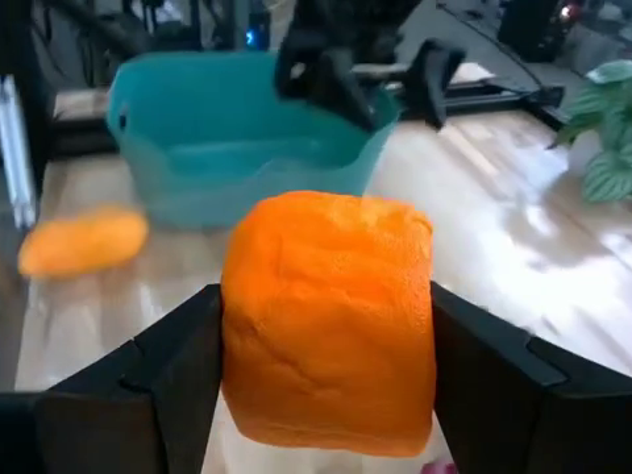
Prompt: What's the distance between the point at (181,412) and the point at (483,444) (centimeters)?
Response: 5.3 centimeters

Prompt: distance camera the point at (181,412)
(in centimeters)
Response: 6.9 centimeters

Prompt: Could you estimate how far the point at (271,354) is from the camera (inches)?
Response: 3.9 inches

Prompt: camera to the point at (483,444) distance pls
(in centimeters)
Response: 7.8 centimeters

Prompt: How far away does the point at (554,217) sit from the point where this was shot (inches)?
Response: 20.7 inches

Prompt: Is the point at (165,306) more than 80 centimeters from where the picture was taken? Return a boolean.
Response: false

